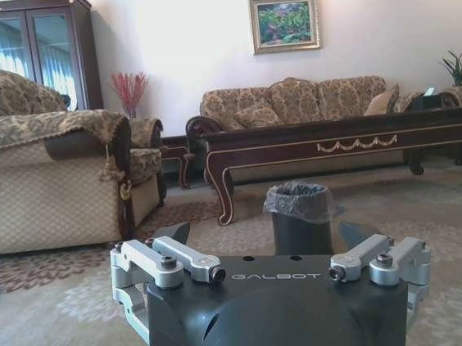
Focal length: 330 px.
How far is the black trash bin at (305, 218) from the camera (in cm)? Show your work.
Real size ~ 21.3 cm
Edges: (272, 218), (330, 218)
Size in the image = 330 - 272 = 58 px
Distance = focal length * real size / size in the image = 330 * 21.3 / 58 = 121.2 cm
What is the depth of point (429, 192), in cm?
197.6
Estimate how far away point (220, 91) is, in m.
3.60
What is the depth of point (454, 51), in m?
4.03
